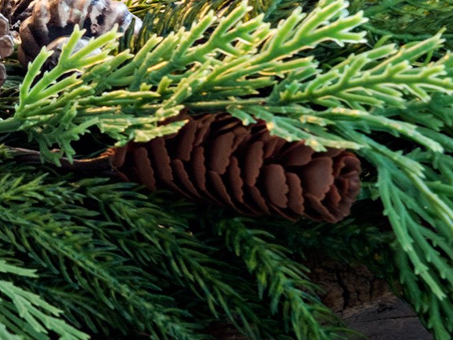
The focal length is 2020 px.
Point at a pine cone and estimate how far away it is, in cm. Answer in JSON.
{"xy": [245, 170], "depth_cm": 52.2}
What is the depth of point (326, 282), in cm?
54.2
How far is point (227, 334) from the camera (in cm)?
54.2
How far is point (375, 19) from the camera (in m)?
0.562
